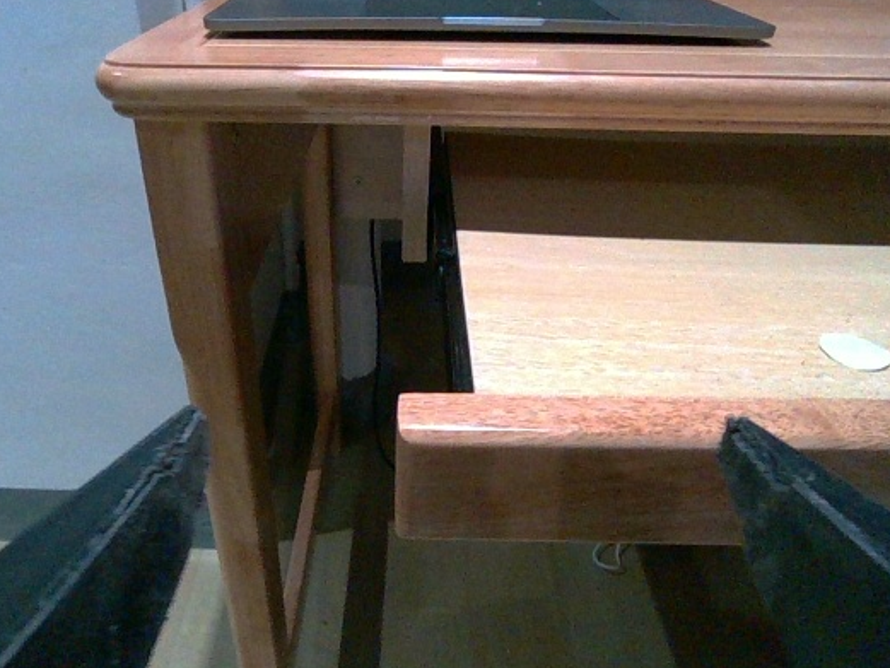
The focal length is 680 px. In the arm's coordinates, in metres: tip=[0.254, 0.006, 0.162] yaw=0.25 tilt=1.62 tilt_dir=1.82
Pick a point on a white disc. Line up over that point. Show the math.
White disc: at (854, 352)
Spot straight below the gripper: below the picture
Offset right in the picture ~ 0.166 m
Offset up in the picture ~ 0.137 m
Picture right, in the arm's axes = (cos(yaw), sin(yaw)) = (cos(0.25), sin(0.25)) = (0.969, 0.247)
Picture up, in the arm's axes = (-sin(yaw), cos(yaw)) = (-0.247, 0.969)
Move = offset right * picture right + offset up * picture up = 0.166 * (0.969, 0.247) + 0.137 * (-0.247, 0.969) = (0.127, 0.174) m
Goal = tip + move = (0.254, 0.006) + (0.127, 0.174) = (0.381, 0.180) m
Length of the move = sqrt(0.127**2 + 0.174**2) = 0.215 m
Lined up to begin with (within 0.02 m)? 0.215 >= 0.02, so no
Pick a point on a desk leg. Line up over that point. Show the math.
Desk leg: at (222, 390)
Spot straight below the gripper: below the picture
Offset right in the picture ~ -0.112 m
Offset up in the picture ~ 0.261 m
Picture right, in the arm's axes = (cos(yaw), sin(yaw)) = (cos(0.25), sin(0.25)) = (0.969, 0.247)
Picture up, in the arm's axes = (-sin(yaw), cos(yaw)) = (-0.247, 0.969)
Move = offset right * picture right + offset up * picture up = -0.112 * (0.969, 0.247) + 0.261 * (-0.247, 0.969) = (-0.173, 0.225) m
Goal = tip + move = (0.254, 0.006) + (-0.173, 0.225) = (0.081, 0.231) m
Length of the move = sqrt((-0.173)**2 + 0.225**2) = 0.284 m
Lined up to begin with (within 0.02 m)? 0.284 >= 0.02, so no
